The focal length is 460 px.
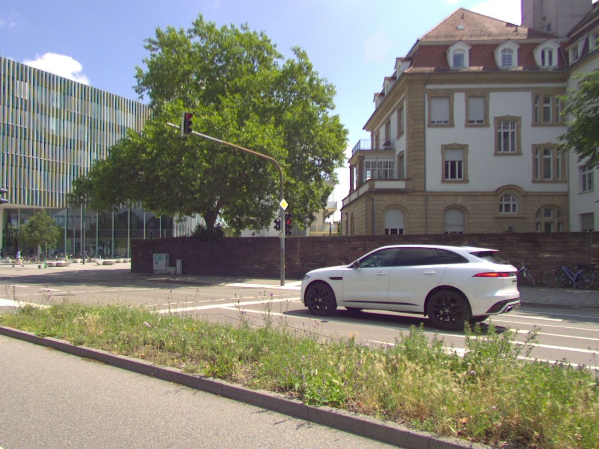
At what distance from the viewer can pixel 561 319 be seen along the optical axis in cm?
1148

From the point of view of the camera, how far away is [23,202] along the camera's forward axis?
62.4 m

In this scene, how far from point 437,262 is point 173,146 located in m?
18.1

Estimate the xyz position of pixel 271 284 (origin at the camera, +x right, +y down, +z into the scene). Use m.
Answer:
(-1.41, 2.88, 22.45)

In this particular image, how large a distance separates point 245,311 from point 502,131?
1319 inches

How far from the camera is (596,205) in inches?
1375

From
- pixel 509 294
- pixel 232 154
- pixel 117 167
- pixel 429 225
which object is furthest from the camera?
pixel 429 225

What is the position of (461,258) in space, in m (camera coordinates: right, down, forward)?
(3.08, 0.64, 9.22)

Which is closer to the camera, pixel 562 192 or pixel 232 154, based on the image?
pixel 232 154

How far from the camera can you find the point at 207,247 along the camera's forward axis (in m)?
28.6

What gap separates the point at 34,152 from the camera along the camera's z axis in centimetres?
6408

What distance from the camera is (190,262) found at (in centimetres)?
2924

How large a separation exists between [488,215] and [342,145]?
48.8 ft

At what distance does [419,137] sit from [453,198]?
5364 millimetres

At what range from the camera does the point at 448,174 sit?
43211 millimetres

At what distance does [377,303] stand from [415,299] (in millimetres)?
837

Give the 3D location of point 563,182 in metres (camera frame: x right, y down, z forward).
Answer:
(20.17, -3.14, 38.15)

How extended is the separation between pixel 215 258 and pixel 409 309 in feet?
65.8

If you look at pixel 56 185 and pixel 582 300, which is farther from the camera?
pixel 56 185

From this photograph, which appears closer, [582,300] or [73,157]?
[582,300]

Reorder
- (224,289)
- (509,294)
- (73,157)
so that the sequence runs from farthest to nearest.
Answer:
1. (73,157)
2. (224,289)
3. (509,294)

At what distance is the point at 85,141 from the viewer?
71459 millimetres

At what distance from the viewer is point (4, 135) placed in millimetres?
60481
